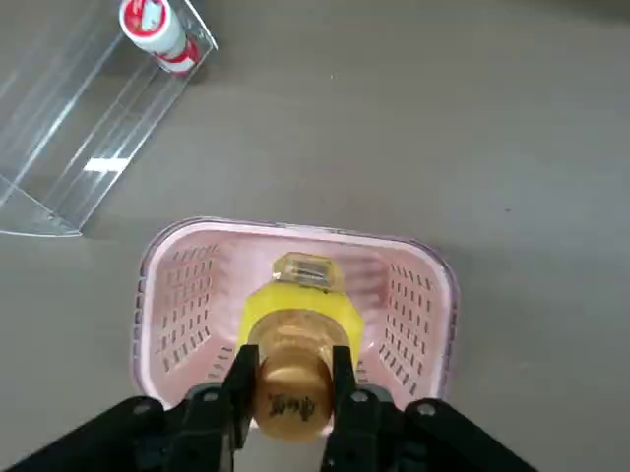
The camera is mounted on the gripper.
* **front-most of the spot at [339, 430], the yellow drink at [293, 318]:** the spot at [339, 430]
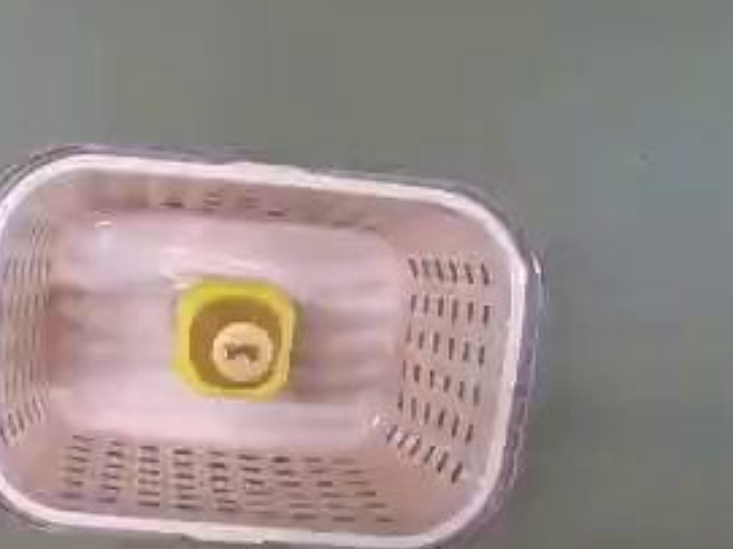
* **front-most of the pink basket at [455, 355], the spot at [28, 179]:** the spot at [28, 179]
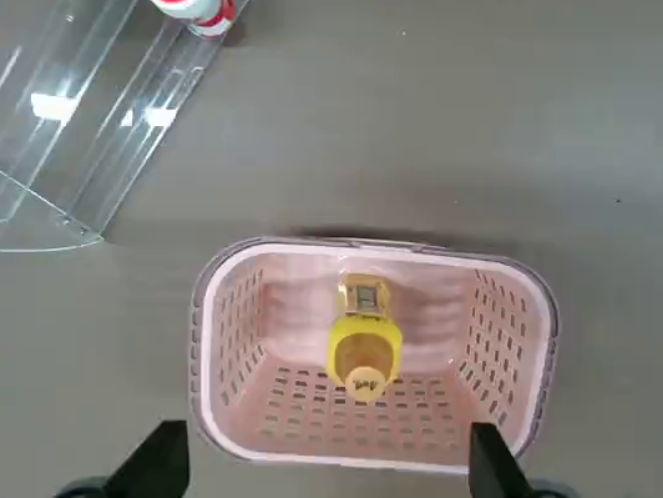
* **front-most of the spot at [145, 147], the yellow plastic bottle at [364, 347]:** the yellow plastic bottle at [364, 347]
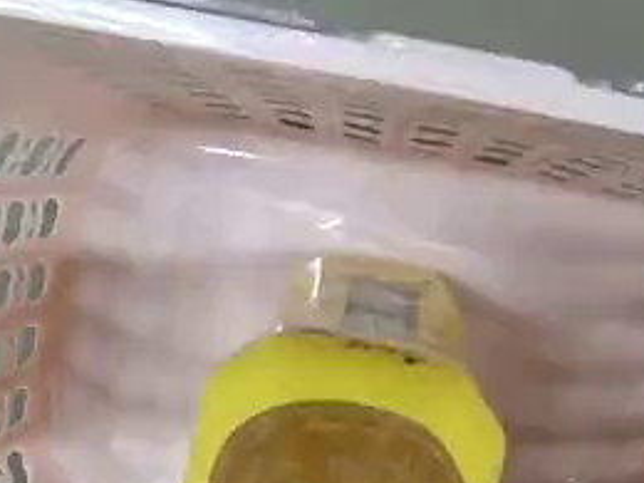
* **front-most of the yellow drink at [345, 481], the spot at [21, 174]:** the yellow drink at [345, 481]
